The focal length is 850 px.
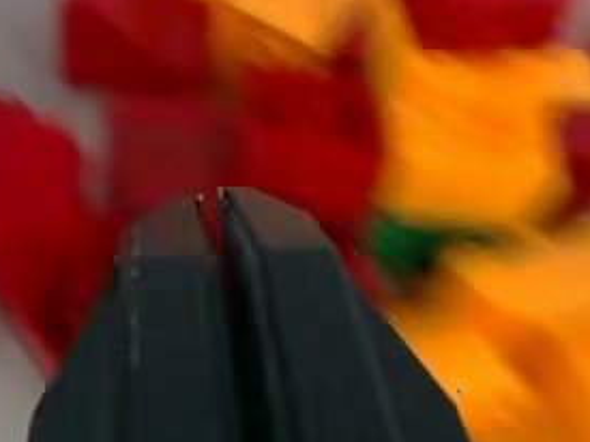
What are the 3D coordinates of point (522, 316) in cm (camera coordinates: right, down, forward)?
(4.3, 1.8, 17.2)

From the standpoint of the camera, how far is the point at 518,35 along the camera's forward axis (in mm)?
200

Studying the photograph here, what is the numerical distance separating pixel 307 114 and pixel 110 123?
0.05 meters

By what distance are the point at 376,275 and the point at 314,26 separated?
61mm

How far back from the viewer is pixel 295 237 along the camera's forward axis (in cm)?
7.7

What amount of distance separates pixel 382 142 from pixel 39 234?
0.07 meters

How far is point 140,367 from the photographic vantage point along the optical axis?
0.207ft

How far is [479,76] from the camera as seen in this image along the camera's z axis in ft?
0.64

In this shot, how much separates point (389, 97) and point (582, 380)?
2.68 inches

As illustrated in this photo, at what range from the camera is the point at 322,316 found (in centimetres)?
6.9

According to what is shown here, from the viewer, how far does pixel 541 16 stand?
198 mm

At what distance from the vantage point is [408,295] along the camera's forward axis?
7.67 inches

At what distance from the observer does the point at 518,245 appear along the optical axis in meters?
0.19

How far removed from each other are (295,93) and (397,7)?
33 millimetres

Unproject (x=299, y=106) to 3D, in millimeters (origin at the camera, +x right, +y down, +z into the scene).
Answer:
(1, -26, 195)

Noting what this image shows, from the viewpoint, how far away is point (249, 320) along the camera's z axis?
0.229ft

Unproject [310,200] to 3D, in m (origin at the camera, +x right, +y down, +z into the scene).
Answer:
(0.003, -0.005, 0.183)
